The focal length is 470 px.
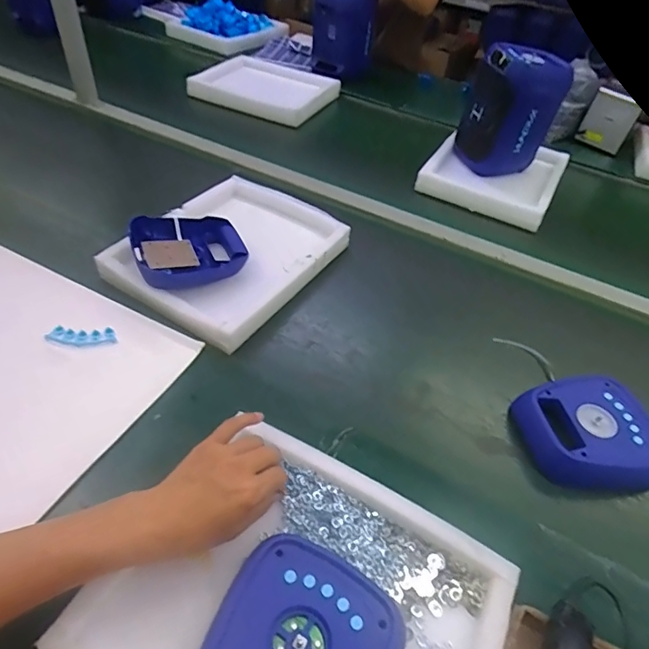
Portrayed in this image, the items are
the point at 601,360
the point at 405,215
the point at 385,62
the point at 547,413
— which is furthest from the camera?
the point at 385,62

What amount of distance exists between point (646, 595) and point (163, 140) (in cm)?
129.5

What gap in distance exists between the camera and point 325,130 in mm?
1320

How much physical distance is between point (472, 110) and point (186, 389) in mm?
895

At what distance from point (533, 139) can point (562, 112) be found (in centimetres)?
30.0

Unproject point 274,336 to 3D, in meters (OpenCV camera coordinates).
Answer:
(-0.077, 0.019, 0.730)

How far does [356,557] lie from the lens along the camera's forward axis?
1.616ft

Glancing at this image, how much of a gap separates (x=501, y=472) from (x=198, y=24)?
5.545ft

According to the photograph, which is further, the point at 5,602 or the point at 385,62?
the point at 385,62

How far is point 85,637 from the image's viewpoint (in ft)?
1.372

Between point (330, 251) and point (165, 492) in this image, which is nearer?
point (165, 492)

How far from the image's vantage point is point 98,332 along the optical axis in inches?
26.93

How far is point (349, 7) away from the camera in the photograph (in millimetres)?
1405

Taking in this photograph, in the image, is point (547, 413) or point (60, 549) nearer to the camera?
point (60, 549)

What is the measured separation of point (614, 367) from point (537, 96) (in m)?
0.597

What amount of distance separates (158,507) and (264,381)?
266 millimetres

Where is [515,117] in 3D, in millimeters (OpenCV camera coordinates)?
(415, -448, 1025)

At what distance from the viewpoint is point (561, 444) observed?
23.82 inches

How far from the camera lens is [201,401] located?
2.101ft

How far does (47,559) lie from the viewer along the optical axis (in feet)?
1.281

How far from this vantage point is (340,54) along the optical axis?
59.13 inches

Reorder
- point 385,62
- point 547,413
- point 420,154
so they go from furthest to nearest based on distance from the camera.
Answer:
1. point 385,62
2. point 420,154
3. point 547,413

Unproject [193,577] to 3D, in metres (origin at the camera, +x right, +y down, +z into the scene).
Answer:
(-0.130, 0.252, 0.471)
